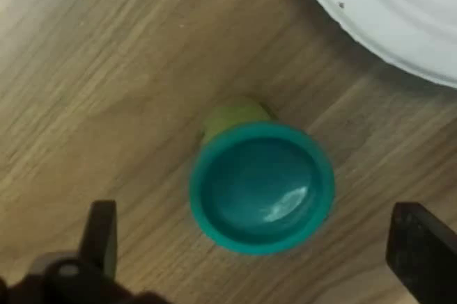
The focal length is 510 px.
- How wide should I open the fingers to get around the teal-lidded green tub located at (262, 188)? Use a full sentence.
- The teal-lidded green tub located at (262, 188) is roughly 5.2 centimetres across.
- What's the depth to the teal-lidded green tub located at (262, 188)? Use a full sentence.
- The teal-lidded green tub located at (262, 188) has a depth from the camera of 18.3 centimetres.
